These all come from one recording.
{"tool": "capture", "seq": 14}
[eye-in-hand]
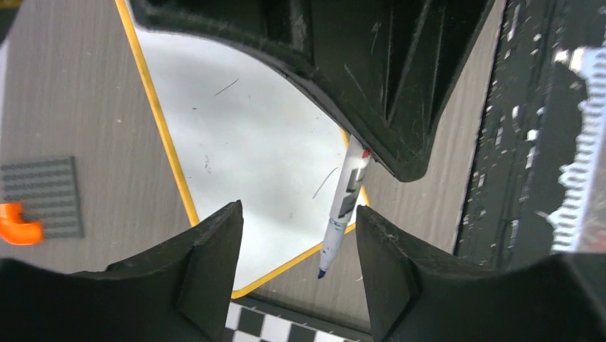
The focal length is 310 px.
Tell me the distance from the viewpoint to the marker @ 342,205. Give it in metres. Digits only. 0.135
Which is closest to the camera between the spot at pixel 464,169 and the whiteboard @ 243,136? whiteboard @ 243,136
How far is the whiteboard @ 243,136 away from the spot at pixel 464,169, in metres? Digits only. 0.274
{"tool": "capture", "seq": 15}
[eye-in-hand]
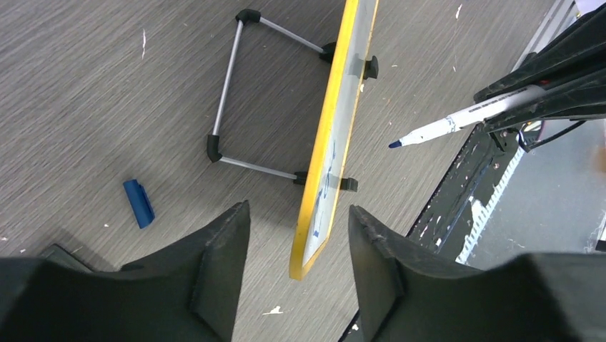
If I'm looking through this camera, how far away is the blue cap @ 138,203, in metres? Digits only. 0.260
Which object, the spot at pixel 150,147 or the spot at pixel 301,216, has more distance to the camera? spot at pixel 150,147
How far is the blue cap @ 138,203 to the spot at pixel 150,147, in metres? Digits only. 0.050
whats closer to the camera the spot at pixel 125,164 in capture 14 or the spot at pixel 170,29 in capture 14 spot at pixel 170,29 in capture 14
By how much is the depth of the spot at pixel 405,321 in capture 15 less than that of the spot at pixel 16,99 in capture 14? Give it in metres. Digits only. 0.415
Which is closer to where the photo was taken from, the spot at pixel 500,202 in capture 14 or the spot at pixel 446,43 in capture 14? spot at pixel 446,43 in capture 14
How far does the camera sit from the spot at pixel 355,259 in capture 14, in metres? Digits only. 0.408
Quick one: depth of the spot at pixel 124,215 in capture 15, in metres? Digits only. 0.264
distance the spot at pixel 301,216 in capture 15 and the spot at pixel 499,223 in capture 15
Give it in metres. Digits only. 0.524
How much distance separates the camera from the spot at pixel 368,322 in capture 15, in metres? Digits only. 0.100
